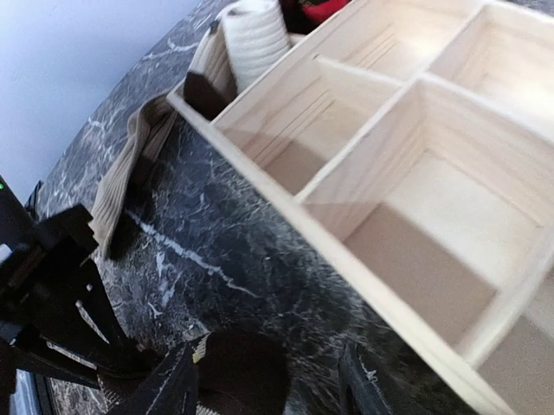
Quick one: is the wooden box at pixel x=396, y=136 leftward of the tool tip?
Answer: No
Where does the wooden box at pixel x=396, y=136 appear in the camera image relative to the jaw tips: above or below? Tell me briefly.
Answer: In the camera image, the wooden box at pixel x=396, y=136 is above the jaw tips.
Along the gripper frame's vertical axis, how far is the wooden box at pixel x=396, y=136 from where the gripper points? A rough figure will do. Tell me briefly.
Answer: It's 66 millimetres up in the gripper's frame.
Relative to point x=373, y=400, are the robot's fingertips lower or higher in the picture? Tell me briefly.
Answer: In the picture, the robot's fingertips appear higher than point x=373, y=400.
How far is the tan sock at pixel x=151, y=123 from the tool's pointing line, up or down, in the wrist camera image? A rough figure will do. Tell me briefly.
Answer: Estimate: 47 millimetres up.
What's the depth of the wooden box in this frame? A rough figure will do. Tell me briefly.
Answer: Roughly 113 millimetres.
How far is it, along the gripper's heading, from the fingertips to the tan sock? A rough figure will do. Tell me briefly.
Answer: I'd say 221 millimetres.
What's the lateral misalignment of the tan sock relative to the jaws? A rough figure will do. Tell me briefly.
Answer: It comes to 120 millimetres left.
